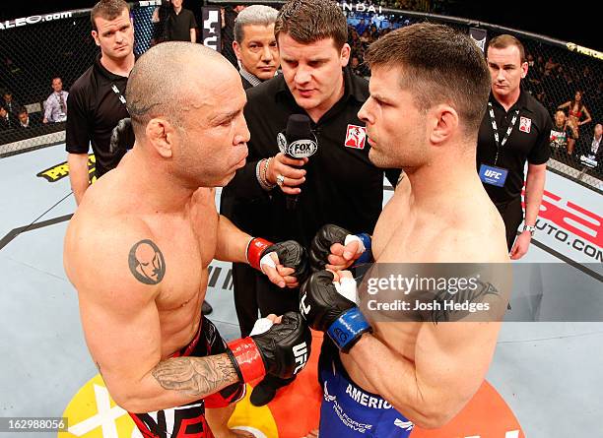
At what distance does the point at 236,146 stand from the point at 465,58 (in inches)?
31.7

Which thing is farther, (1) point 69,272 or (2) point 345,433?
(2) point 345,433

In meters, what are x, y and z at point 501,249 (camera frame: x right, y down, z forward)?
(0.61, 0.09, 1.73)

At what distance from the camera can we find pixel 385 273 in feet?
6.78

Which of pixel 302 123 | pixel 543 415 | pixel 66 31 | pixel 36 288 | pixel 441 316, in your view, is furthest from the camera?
pixel 66 31

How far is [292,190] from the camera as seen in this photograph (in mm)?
2391

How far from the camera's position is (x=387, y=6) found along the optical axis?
9117mm

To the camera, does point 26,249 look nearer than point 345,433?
No

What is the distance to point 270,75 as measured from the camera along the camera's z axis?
3.54 metres

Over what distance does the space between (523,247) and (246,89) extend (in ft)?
6.97

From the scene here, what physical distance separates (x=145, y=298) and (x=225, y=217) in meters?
1.16

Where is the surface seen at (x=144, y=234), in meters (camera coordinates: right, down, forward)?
(-0.53, 0.05, 1.88)

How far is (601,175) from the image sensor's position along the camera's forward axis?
609cm

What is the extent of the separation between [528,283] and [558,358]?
831 millimetres

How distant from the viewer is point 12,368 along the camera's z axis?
3.41m

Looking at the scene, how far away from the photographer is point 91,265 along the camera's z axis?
68.7 inches

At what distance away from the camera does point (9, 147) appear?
6.26 m

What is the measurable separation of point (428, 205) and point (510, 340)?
7.47ft

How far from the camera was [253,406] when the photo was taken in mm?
3215

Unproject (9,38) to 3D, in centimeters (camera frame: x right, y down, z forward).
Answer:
(-356, -220, 684)

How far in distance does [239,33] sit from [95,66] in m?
0.97

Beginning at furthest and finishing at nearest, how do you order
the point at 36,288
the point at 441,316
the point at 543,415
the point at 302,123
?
the point at 36,288
the point at 543,415
the point at 302,123
the point at 441,316

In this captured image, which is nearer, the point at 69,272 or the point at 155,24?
the point at 69,272
